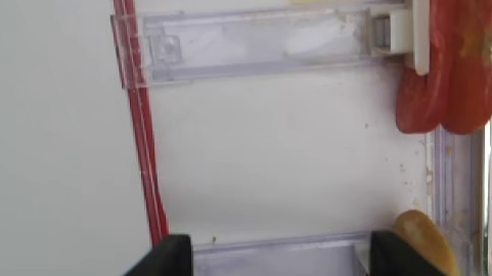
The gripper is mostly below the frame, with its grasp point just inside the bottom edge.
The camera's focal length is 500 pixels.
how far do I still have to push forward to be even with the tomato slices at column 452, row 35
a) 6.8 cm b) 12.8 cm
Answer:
b
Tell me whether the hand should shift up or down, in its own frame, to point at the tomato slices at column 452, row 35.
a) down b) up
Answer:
b
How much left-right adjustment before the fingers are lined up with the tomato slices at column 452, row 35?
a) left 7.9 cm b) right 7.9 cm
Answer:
b
